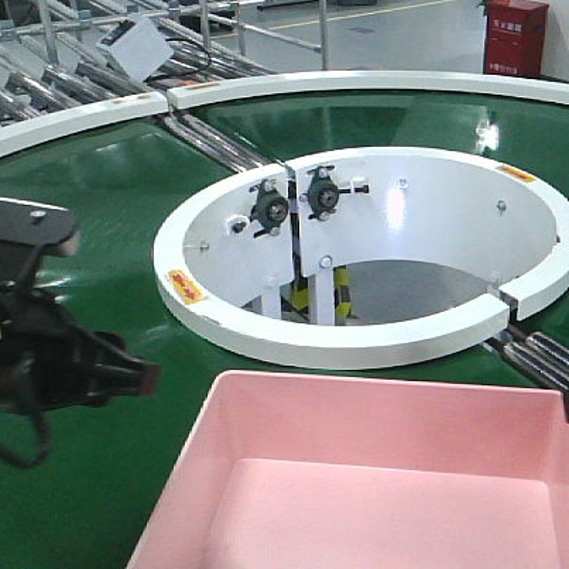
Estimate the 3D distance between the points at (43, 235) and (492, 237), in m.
0.959
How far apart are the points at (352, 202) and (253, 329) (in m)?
0.552
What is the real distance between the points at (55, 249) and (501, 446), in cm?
43.1
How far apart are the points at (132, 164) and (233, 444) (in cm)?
85.6
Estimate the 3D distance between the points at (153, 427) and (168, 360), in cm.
10.8
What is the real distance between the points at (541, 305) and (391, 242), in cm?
53.1
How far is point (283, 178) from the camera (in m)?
1.236
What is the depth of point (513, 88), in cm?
171.6
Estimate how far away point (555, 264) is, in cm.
93.6
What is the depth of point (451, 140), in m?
1.475
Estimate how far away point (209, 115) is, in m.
1.669
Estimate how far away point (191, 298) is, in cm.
87.6
